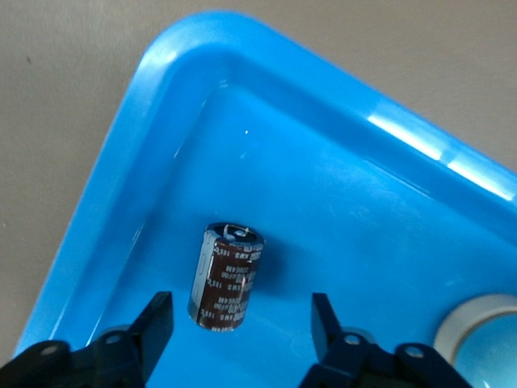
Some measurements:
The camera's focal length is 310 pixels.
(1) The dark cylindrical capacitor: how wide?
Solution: approx. 27 millimeters
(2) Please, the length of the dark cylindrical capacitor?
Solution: approx. 52 millimeters
